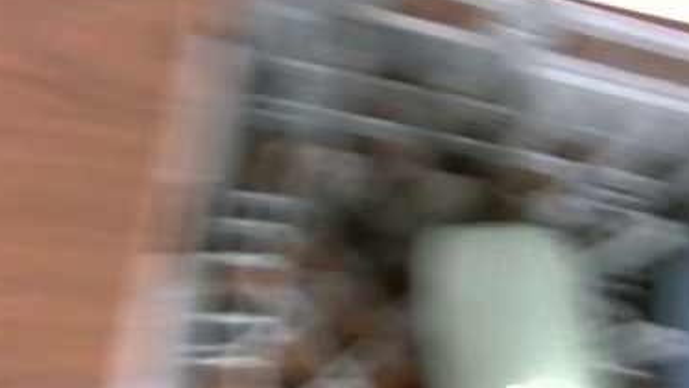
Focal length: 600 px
Looking through the camera, the point at [627, 252] is about 12.4in away.
From the lens, the point at [558, 342] is about 9.7in away.
The camera is separated from the point at [414, 244] by 12.9in.
Seen from the camera, the point at [508, 305] lies at a depth of 10.0in.
The point at [414, 244] and the point at [486, 279] sit about 2.9in from each other.
For the point at [486, 279] versus the point at [673, 54], the deeper object is the point at [673, 54].
The vector from the point at [673, 54] to the point at [440, 48] has a length of 4.8in.
